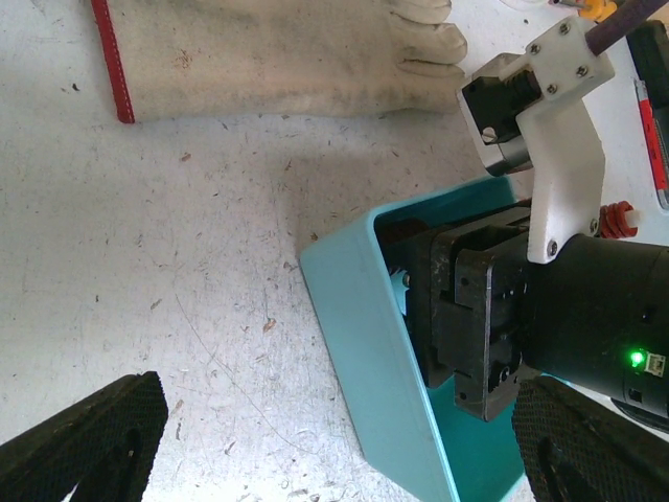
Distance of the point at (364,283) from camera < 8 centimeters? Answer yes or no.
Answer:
No.
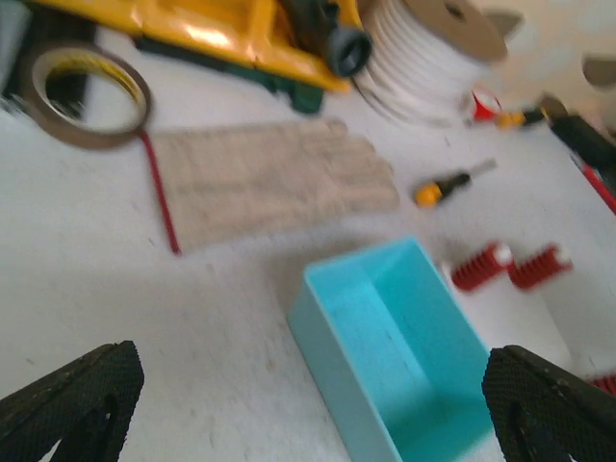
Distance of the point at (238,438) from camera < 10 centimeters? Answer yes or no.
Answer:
No.
